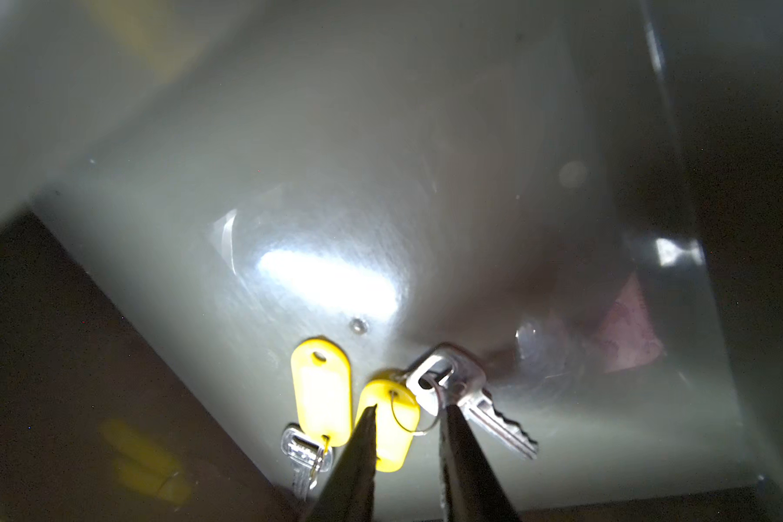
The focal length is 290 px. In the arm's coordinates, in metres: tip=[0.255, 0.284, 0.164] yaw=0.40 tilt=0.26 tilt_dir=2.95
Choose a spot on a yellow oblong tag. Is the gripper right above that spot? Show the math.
Yellow oblong tag: at (320, 366)
Going straight down, the gripper lands at: (417, 404)
Error right in the picture ≈ -0.036 m
Error up in the picture ≈ 0.009 m
Picture right, in the arm's axes = (cos(yaw), sin(yaw)) = (cos(0.40), sin(0.40)) = (0.921, 0.389)
Picture up, in the arm's axes = (-sin(yaw), cos(yaw)) = (-0.389, 0.921)
Move = error right × picture right + error up × picture up = -0.036 × (0.921, 0.389) + 0.009 × (-0.389, 0.921) = (-0.037, -0.006) m
Target = tip + move = (0.255, 0.284) + (-0.037, -0.006) = (0.218, 0.278) m
Length of the move = √((-0.037)² + (-0.006)²) = 0.037 m
Lined up (within 0.02 m)? 0.037 ≥ 0.02, so no
